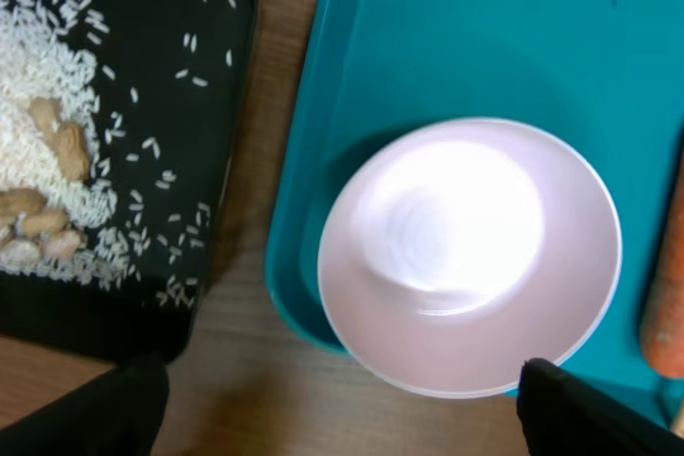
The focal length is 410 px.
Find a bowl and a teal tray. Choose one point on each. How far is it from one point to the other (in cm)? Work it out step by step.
Bowl: pixel (471, 251), depth ≈ 19.5 cm
Teal tray: pixel (601, 70), depth ≈ 18.3 cm
Difference in the image plane ≈ 9.8 cm
Depth difference = 19.5 − 18.3 = 1.2 cm
Total distance = √(difference in the image plane² + depth difference²) = √(9.8² + 1.2²) = 9.9 cm
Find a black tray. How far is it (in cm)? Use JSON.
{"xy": [113, 324], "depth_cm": 21.5}
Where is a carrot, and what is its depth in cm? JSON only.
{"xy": [682, 310], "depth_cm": 19.1}
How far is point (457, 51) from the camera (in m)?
0.182
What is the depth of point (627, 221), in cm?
20.2
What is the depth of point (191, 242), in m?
0.210
